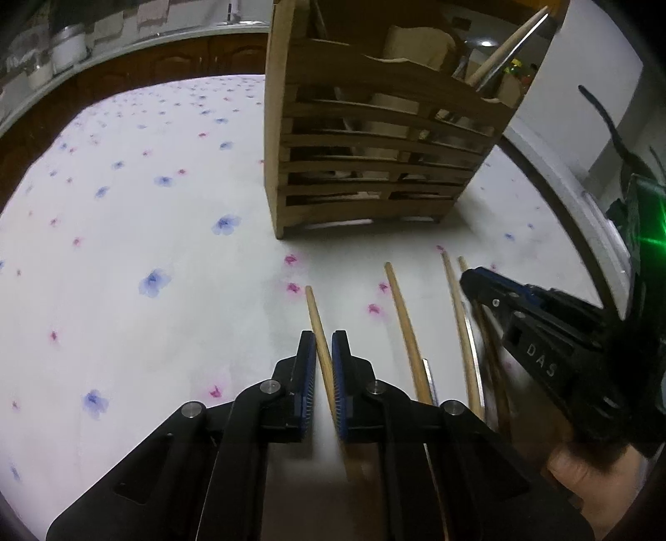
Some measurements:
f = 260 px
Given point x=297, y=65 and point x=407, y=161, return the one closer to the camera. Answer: point x=297, y=65
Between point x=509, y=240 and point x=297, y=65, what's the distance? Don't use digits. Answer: two hundred forty-six millimetres
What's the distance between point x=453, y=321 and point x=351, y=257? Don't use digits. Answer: seventy-eight millimetres
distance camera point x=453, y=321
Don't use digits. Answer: one hundred forty-eight millimetres
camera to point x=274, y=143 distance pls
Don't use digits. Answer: one hundred twelve millimetres
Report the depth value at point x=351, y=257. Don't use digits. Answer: one hundred fifty-nine millimetres
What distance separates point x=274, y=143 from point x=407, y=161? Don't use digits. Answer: seventy-five millimetres
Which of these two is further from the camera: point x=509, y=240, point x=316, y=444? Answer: point x=509, y=240
